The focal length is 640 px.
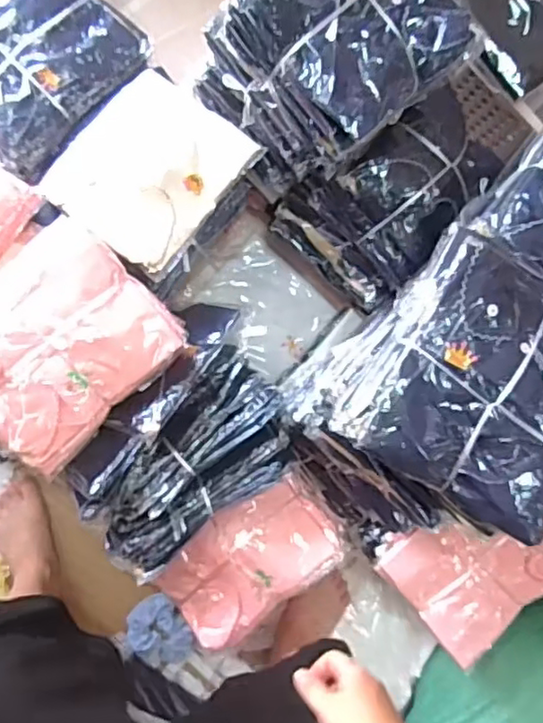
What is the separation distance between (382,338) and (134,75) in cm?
58.8

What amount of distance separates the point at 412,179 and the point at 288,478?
0.509 metres

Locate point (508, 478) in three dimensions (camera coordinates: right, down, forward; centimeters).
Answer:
(24.9, 12.2, 68.4)

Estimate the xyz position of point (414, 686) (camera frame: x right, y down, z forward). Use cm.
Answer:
(25.8, 59.0, 119.0)

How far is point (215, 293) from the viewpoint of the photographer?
1.171 metres

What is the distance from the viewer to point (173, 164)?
0.928 m

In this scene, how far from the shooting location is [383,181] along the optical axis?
3.026 ft

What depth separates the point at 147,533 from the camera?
3.124ft

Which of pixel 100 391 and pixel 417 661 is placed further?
pixel 417 661

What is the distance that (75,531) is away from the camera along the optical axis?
47.01 inches

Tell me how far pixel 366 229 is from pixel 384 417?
0.382 meters

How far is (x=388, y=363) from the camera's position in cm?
69.6

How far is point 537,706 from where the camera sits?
108.9 centimetres

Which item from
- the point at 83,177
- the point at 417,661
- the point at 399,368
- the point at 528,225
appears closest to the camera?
the point at 399,368

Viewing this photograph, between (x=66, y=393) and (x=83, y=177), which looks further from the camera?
(x=83, y=177)

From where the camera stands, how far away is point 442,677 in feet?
3.714

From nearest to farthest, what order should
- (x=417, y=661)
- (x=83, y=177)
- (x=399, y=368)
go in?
(x=399, y=368) < (x=83, y=177) < (x=417, y=661)

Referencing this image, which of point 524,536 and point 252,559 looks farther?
point 252,559

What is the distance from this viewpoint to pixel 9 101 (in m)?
0.924

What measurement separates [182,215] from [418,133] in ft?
1.208

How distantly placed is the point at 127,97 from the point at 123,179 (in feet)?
0.474

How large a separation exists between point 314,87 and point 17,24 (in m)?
0.500

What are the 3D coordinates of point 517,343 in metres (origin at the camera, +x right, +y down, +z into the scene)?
(0.261, -0.020, 0.688)
